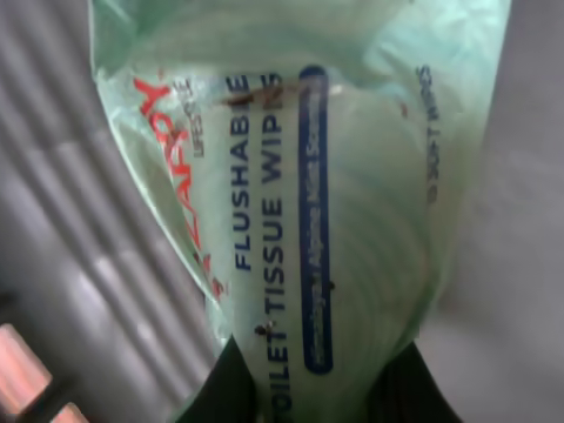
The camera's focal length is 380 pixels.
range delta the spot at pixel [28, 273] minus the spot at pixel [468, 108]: 4.9 centimeters.
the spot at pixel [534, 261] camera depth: 10.2 centimeters.
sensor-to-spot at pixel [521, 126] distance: 9.0 centimeters.
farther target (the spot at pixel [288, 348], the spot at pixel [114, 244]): The spot at pixel [114, 244].
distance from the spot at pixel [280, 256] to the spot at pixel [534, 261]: 8.0 centimeters.
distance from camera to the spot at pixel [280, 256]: 6.6 centimeters.
